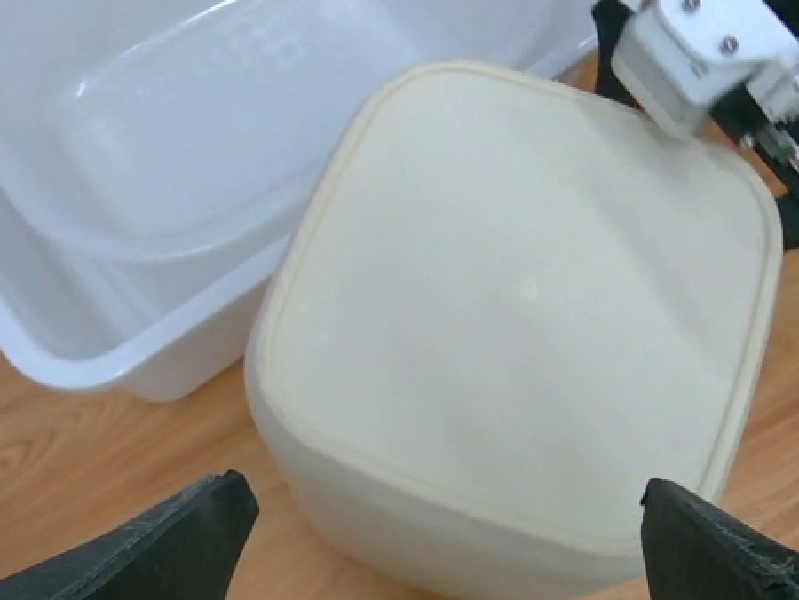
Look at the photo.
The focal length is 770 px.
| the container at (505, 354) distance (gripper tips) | 12 cm |
